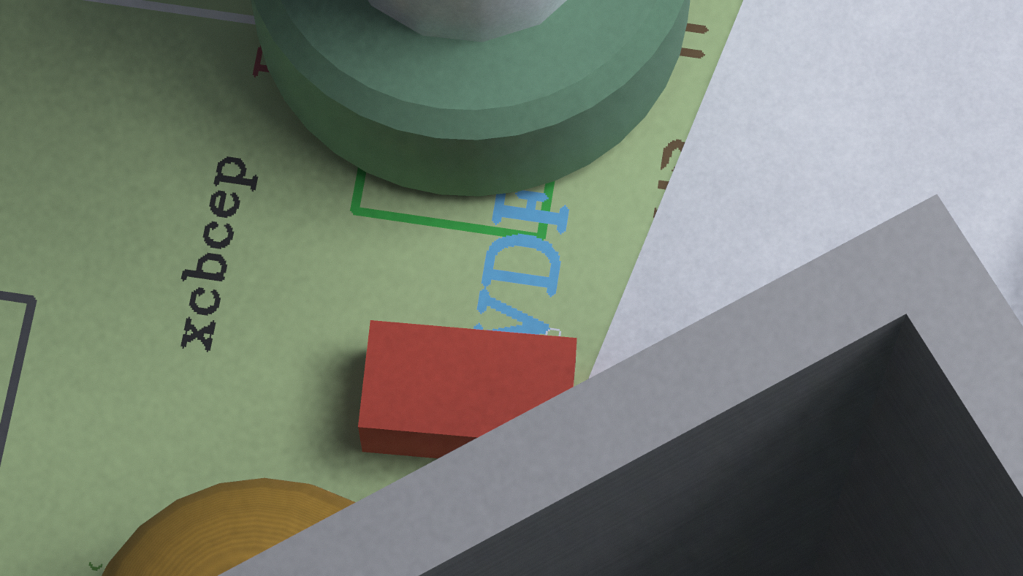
Operator: How far from the camera would you say the block near (453, 384) is (mm)? Roughly is fine.
Robot: 532 mm.
Operator: What's the camera depth reading for the point at (115, 460) (mm)? Roughly is fine.
Robot: 544 mm.
Operator: what depth is the point at (434, 389) at
Give it in mm. Roughly is fine.
Robot: 532 mm.
Operator: Estimate the camera's range to the point at (852, 504). Give it in mm. Roughly is fine.
Robot: 382 mm.
